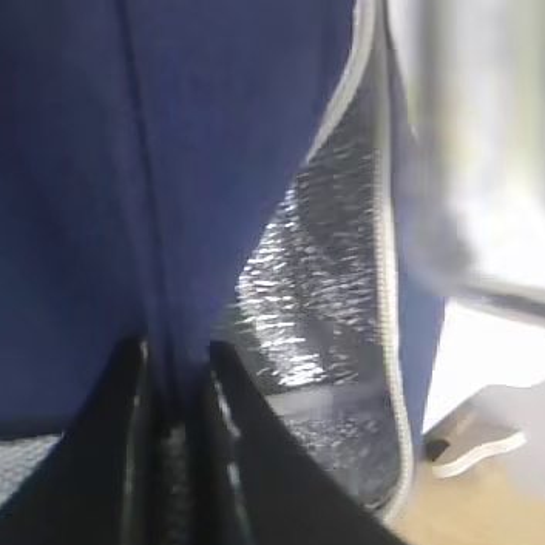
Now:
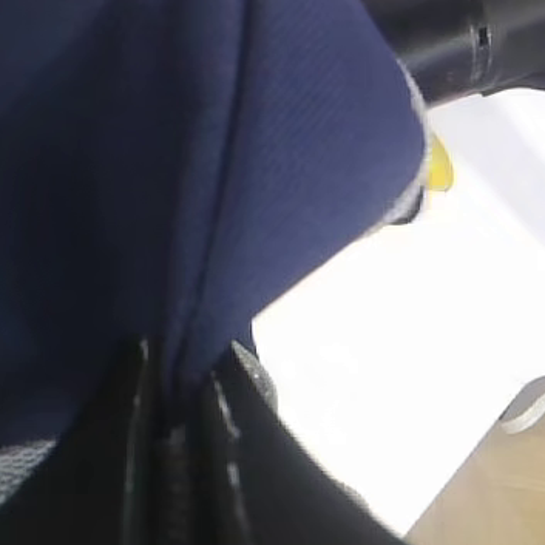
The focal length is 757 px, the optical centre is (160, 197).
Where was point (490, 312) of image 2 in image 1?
[459, 325]
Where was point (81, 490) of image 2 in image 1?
on the gripper
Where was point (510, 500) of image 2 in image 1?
[427, 541]
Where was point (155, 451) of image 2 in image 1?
on the gripper
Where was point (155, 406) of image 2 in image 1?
on the gripper
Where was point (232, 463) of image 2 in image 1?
on the gripper
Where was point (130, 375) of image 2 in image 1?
on the gripper
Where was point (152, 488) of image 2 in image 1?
on the gripper
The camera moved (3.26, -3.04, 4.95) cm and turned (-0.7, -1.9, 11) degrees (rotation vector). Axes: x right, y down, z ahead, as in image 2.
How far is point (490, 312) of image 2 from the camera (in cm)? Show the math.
In image 1: (459, 325)
Lens distortion: small
Without the rotation = (459, 325) rotated by (0.7, 1.9, -11) degrees = (506, 255)
Shift in y = 255 − 312 = -57 px
Pixels from centre = 255 − 197 = 58 px
Depth = (focal length × move down − pixels from centre × move ahead) / shift = (757 × (-3.04) − 58 × 4.95) / (-57) = (-2301.28 − 287.1) / (-57) = -2588.38 / (-57) = 45.4 cm
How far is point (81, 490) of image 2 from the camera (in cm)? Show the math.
In image 1: it moves with the camera, so can't triangulate
Depth by eye ≈ 7.7 cm
